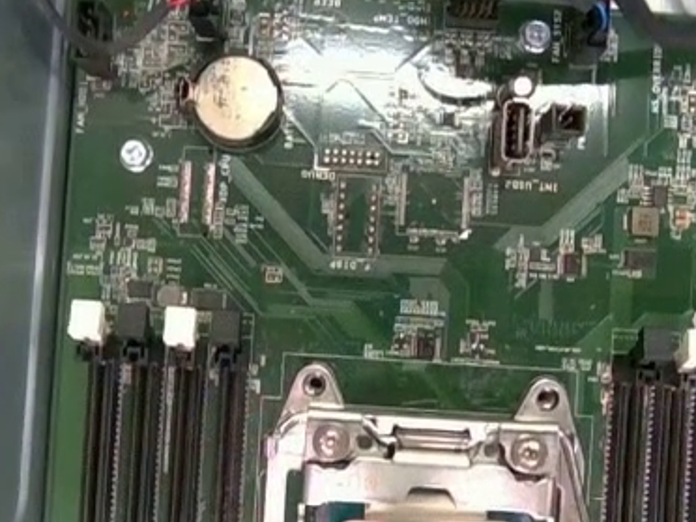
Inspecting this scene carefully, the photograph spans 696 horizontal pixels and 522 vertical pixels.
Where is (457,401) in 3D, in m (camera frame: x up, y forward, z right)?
(-0.034, 0.177, 0.026)

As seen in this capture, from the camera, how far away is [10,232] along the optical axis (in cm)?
15.9

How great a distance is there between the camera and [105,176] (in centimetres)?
18.0

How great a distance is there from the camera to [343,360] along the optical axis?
17.7 cm

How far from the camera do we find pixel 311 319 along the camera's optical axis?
17.8 cm

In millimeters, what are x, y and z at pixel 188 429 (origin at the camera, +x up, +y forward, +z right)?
(-40, 173, -38)

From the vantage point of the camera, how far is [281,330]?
0.178m

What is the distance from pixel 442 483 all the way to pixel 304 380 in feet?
0.132

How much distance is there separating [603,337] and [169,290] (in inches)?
4.12

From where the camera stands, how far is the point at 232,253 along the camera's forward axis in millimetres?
179

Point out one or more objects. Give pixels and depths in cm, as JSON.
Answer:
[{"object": "dark metal-framed socket", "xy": [414, 444], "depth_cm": 17.0}]

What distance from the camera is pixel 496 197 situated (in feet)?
0.592

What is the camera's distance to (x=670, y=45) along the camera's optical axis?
6.69 inches

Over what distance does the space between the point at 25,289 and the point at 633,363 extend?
5.50 inches

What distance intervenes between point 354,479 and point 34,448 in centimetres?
7.5
